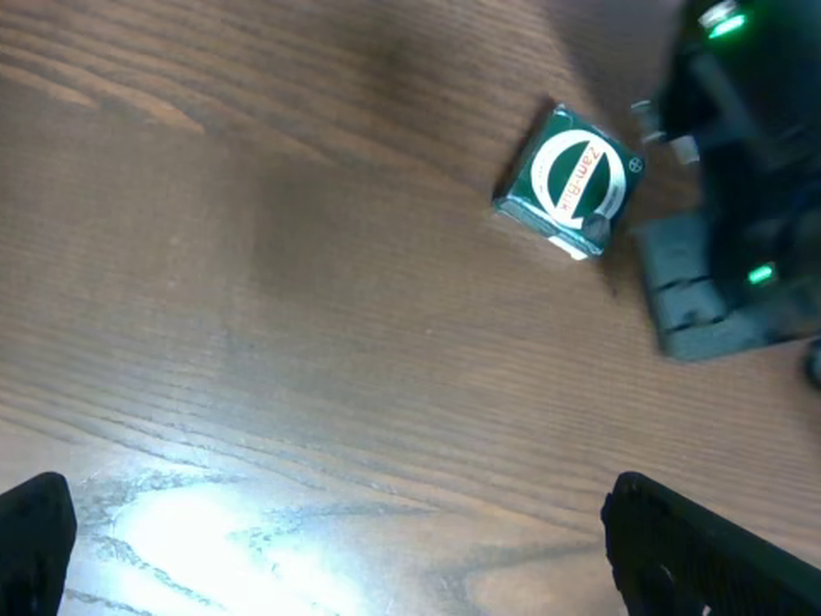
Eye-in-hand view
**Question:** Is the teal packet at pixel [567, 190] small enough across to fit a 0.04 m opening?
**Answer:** no

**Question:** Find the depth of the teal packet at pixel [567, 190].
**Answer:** 12 in

